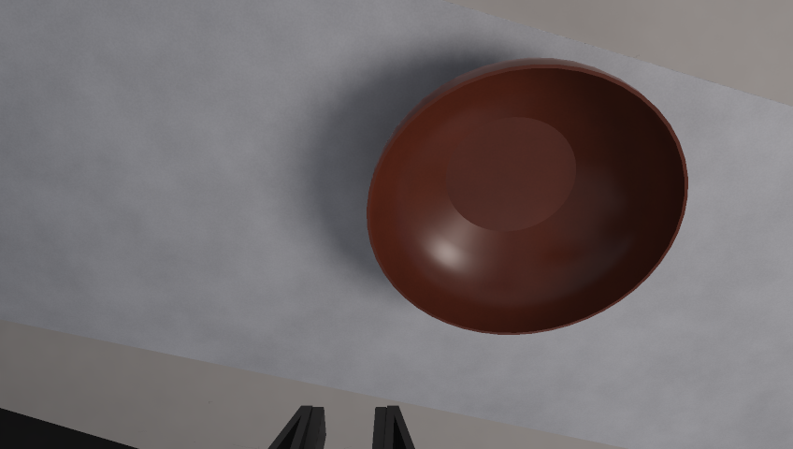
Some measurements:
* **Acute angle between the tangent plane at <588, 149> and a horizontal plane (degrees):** 23 deg
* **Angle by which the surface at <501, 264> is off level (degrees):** 31 deg
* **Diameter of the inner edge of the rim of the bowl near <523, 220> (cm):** 12.3 centimeters
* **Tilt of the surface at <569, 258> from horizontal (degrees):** 34 deg
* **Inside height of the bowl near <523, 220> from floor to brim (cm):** 3.6 centimeters
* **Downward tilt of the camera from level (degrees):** 57 deg
